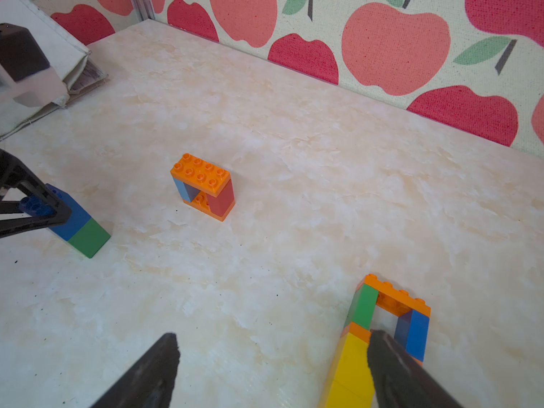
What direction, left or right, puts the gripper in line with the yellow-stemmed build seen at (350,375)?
From what I can see, right.
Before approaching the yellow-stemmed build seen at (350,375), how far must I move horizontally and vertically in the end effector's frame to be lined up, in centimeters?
In the end effector's frame, pointing the fingers straight at the yellow-stemmed build seen at (350,375) calls for a shift of 6.6 centimeters right and 12.1 centimeters down.
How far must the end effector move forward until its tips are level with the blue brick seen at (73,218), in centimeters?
About 14.9 centimeters along the axis.
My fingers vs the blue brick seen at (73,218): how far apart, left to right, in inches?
For the blue brick seen at (73,218): 7.9 inches left.
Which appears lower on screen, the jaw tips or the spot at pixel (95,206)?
The jaw tips are lower in the picture.
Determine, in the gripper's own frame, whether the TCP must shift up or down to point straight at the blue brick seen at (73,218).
In the gripper frame, pointing straight at the blue brick seen at (73,218) requires the gripper to move down.
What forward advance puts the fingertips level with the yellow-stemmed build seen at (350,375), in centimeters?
6.2 centimeters from the fingertips.
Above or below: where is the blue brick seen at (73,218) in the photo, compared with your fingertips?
The blue brick seen at (73,218) appears above the fingertips in the photo.
